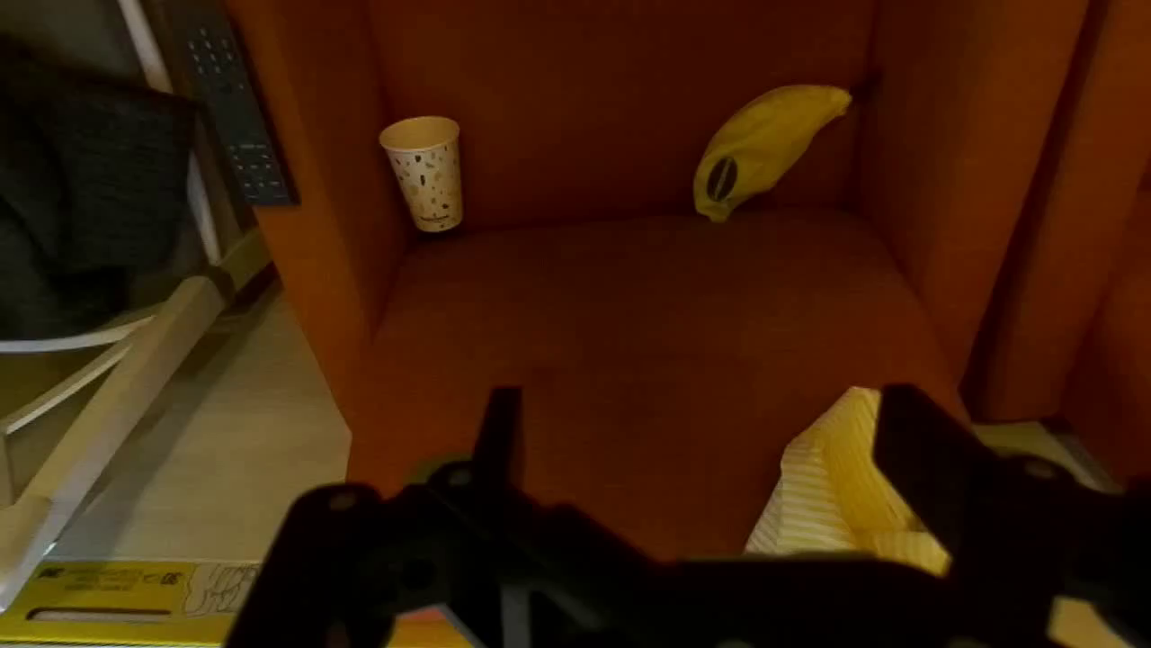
[request] Assess: is the yellow pouch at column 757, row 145 too wide for a finger spread of 6 cm?
1: No
2: Yes
[reply] 2
[request] Is the cup too wide to fit in a gripper that opens to 9 cm?
1: No
2: Yes
[reply] 1
[request] right or left: where does the yellow pouch have to go to get to the cup?
1: left
2: right
[reply] 1
[request] Taking the yellow pouch as the fixed target, in which direction, right or left, must the dark remote control travel within the frame?
1: right
2: left
[reply] 1
